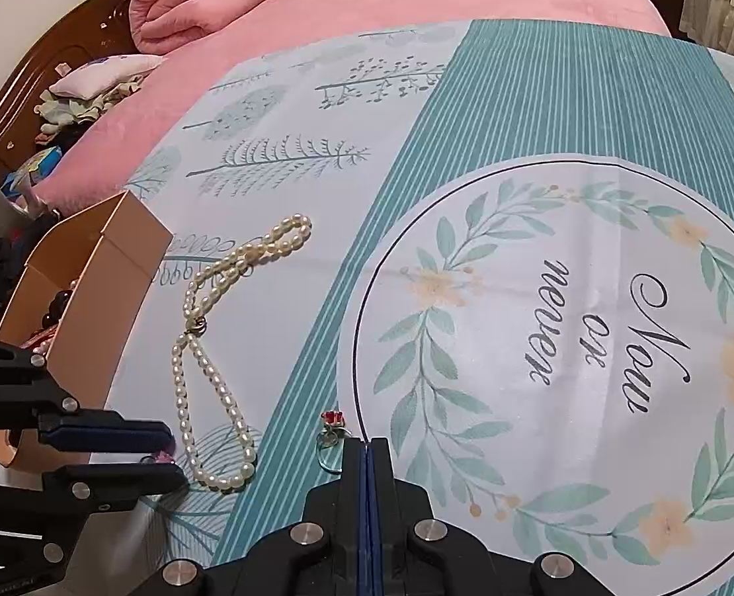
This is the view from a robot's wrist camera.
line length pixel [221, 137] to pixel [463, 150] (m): 0.214
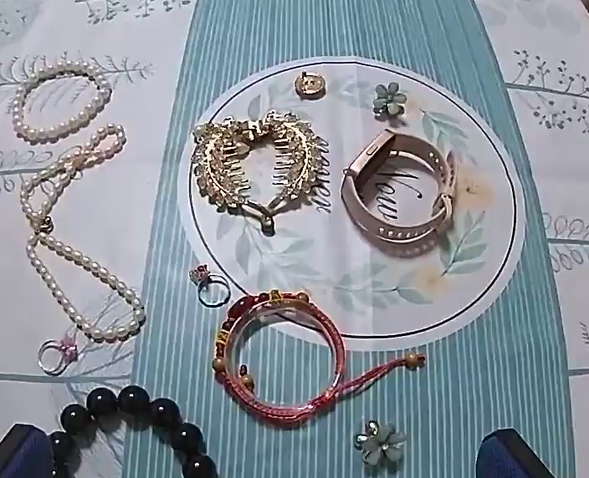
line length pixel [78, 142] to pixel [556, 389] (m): 0.318
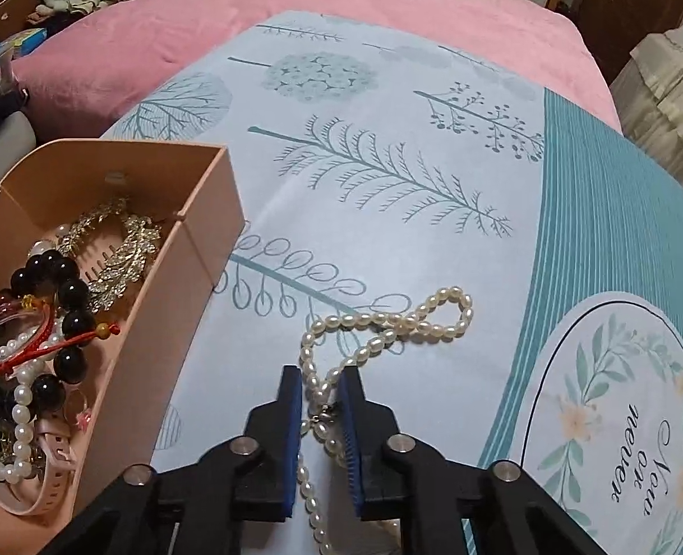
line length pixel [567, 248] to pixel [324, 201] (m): 0.143
